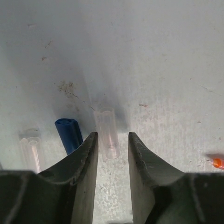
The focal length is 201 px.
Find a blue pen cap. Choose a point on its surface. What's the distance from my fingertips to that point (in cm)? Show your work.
Where the fingertips would meet: pixel (113, 136), depth ≈ 14.9 cm
Blue pen cap: pixel (69, 134), depth ≈ 14.0 cm
Ahead = object depth − fingertip depth = 14.0 − 14.9 = -0.9 cm
Right of the fingertips ≈ -3.1 cm
Down from the fingertips ≈ -0.2 cm
Total distance = √(ahead² + right² + down²) = √((-0.9)² + (-3.1)² + (-0.2)²) = 3.2 cm
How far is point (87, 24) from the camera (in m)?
0.12
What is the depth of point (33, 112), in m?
0.14
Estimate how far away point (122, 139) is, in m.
0.16
